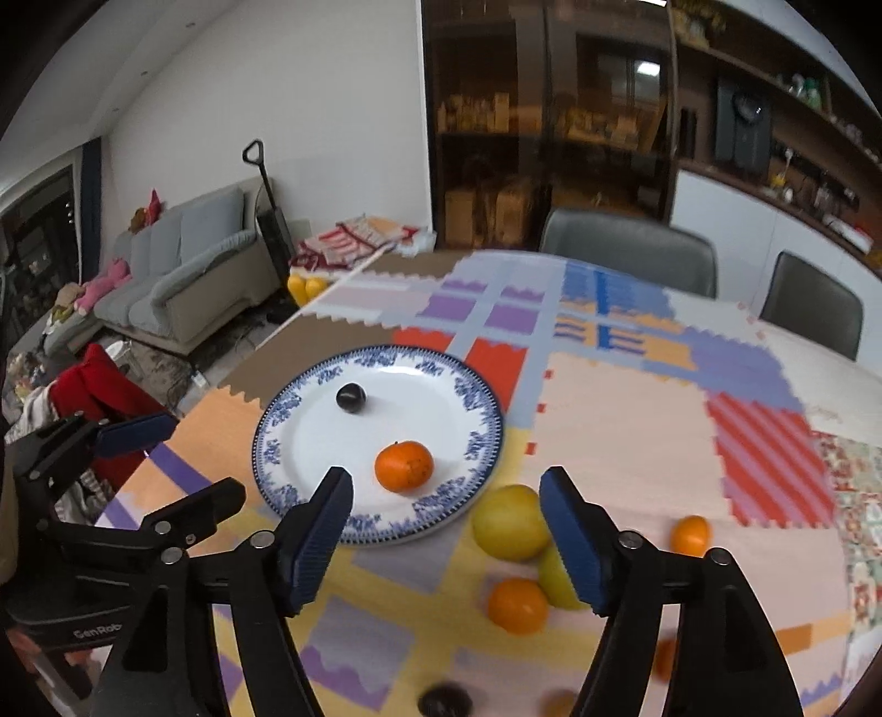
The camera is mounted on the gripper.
the small orange at pixel (402,466) measured width	1.6 inches.
distance camera to the small orange at pixel (402,466)	8.7 inches.
